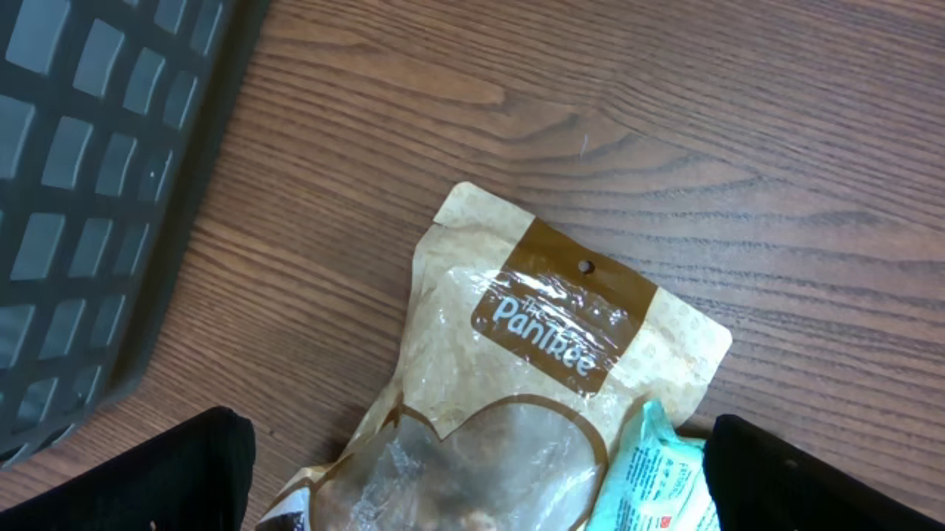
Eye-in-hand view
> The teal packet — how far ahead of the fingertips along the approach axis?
70 millimetres from the fingertips.
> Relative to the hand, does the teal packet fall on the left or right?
The answer is right.
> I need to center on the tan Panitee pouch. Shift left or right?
The answer is right.
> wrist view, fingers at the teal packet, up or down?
It has to go down to point at the teal packet.
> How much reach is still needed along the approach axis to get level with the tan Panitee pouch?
114 millimetres or so.
